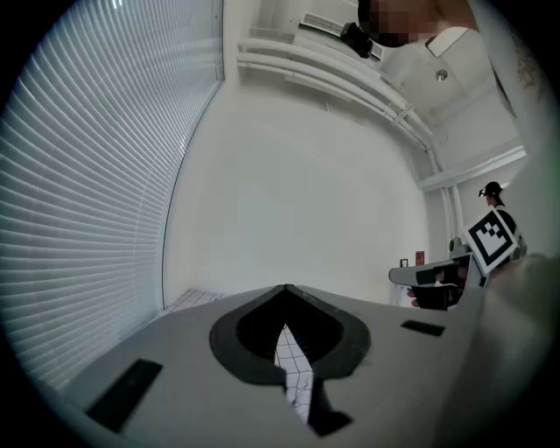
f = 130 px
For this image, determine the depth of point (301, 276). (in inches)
35.3
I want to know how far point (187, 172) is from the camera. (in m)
0.650
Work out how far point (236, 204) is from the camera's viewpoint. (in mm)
885
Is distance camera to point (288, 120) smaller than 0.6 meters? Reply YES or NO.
NO
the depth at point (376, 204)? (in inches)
44.2
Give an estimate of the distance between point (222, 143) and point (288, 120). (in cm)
66.2
